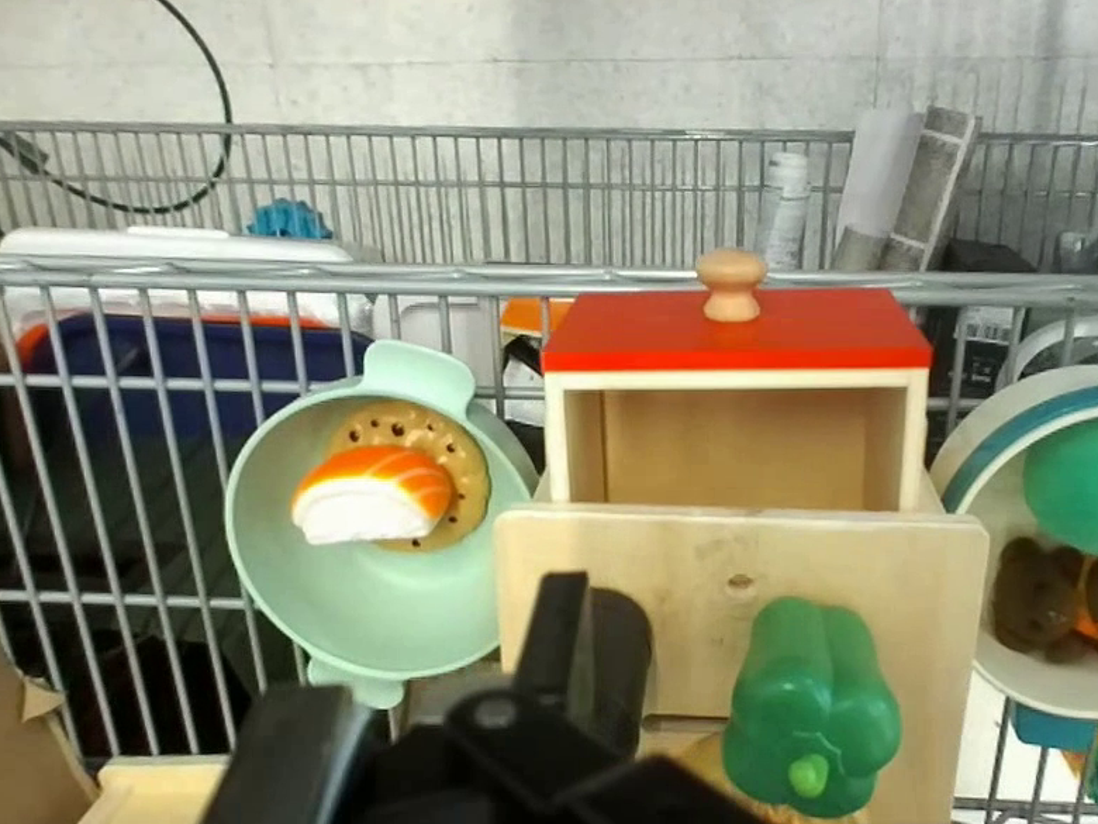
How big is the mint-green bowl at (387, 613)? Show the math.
Actual size ≈ 11.7 cm
Edge pixels: (303, 399), (478, 658)
Size in the image = √((478 − 303)² + (658 − 399)²) = 313 px
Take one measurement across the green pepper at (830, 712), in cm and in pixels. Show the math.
Actual size ≈ 4.5 cm
Edge pixels: (734, 684), (900, 734)
Size in the image = √((900 − 734)² + (734 − 684)²) = 173 px
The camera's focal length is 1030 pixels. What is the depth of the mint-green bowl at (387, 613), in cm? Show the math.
Distance from the camera = focal length × actual size ÷ size in the image = 1030 × 11.7 ÷ 313 = 38.5 cm
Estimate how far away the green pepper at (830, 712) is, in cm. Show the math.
Distance from the camera = focal length × actual size ÷ size in the image = 1030 × 4.5 ÷ 173 = 26.8 cm
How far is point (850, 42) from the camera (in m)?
1.008
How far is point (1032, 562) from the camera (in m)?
0.411
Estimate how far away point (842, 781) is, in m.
0.271
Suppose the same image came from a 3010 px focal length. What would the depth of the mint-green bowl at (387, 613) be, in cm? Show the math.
Distance from the camera = focal length × actual size ÷ size in the image = 3010 × 11.7 ÷ 313 = 112.5 cm
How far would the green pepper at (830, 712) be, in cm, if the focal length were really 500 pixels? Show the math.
Distance from the camera = focal length × actual size ÷ size in the image = 500 × 4.5 ÷ 173 = 13.0 cm
